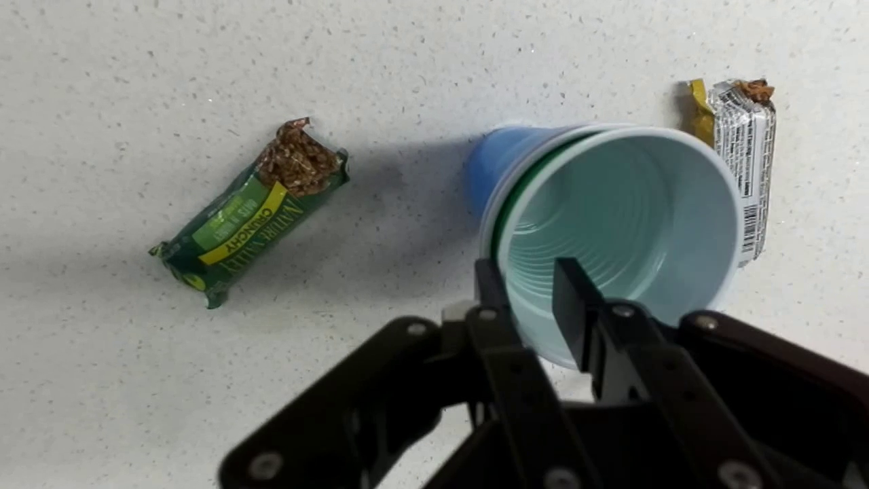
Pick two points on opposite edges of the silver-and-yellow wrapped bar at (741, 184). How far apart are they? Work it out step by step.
True size ≈ 11.2 cm
Edge pixels: (729, 80), (751, 260)
Apparent size = √((751 - 729)² + (260 - 80)²) = 181 px
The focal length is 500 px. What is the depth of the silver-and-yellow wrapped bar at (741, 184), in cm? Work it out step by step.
Distance = focal length · true size / apparent size = 500 · 11.2 / 181 = 30.9 cm
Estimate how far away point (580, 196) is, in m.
0.258
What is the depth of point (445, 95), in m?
0.284
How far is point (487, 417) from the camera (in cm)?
10.3
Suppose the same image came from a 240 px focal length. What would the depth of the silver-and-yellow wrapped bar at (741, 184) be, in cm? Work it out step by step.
Distance = focal length · true size / apparent size = 240 · 11.2 / 181 = 14.9 cm
